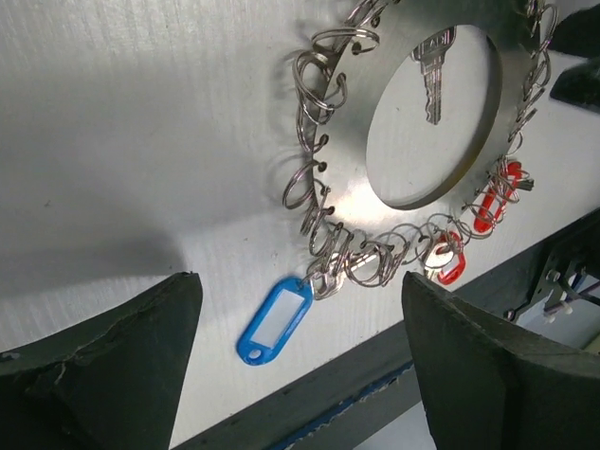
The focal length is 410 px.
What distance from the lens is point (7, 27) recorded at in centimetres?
9.9

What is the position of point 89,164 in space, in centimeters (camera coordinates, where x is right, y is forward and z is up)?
(-6.3, 12.3, 1.8)

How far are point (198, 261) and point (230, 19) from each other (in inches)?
3.44

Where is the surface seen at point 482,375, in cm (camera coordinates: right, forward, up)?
(3.7, 8.2, -3.1)

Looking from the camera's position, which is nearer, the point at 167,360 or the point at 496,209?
the point at 167,360

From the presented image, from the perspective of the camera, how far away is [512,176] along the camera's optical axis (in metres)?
0.261

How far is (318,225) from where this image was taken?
0.190 metres

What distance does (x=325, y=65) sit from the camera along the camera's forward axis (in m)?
0.155

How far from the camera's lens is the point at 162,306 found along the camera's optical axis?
0.112 metres

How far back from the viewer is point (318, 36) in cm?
14.6

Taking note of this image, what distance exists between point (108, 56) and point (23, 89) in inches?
0.92

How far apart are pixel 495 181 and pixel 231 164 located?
6.96 inches

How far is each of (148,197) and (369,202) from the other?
0.106 meters

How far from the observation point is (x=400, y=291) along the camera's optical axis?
0.259 m

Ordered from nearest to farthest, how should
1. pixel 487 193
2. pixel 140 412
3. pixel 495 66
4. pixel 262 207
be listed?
1. pixel 140 412
2. pixel 262 207
3. pixel 495 66
4. pixel 487 193

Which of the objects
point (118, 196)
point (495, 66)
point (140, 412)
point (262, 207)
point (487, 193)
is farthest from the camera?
point (487, 193)

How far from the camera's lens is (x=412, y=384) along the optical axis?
336 millimetres

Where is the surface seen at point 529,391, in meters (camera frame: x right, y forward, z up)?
(0.037, 0.065, -0.027)

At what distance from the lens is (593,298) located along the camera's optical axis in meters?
0.420

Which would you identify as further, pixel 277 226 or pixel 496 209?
pixel 496 209

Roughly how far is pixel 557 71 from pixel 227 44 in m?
0.210

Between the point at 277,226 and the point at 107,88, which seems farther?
the point at 277,226

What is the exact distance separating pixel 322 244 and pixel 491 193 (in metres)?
0.127
